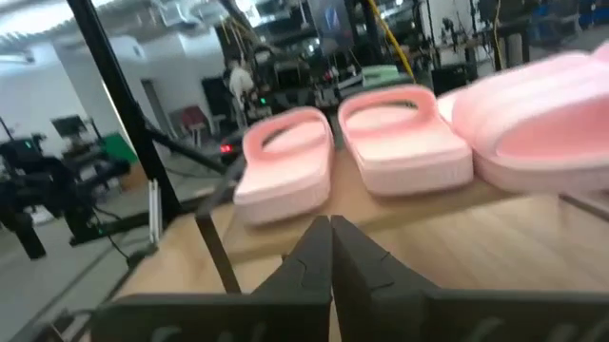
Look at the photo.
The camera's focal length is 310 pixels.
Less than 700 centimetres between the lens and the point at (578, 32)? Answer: Yes.
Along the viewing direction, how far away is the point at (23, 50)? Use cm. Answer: The distance between the lens and the point at (23, 50) is 419.7 centimetres.
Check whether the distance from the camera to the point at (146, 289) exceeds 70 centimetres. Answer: No.
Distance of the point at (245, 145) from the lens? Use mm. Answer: Looking through the camera, the point at (245, 145) is about 342 millimetres away.
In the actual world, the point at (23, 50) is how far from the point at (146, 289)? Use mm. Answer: Between the point at (23, 50) and the point at (146, 289), the distance is 5471 millimetres.
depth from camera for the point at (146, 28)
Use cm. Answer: The range from the camera to the point at (146, 28) is 448.1 centimetres.
